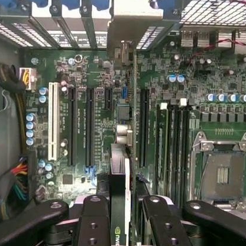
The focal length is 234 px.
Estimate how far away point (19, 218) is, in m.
0.088
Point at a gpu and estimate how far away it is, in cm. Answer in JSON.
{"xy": [118, 168], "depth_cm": 13.6}
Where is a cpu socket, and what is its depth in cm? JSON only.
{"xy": [222, 173], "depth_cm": 27.3}
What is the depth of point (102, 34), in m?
0.206
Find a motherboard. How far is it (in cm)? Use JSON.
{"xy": [99, 76], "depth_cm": 26.7}
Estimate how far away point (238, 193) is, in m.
0.274
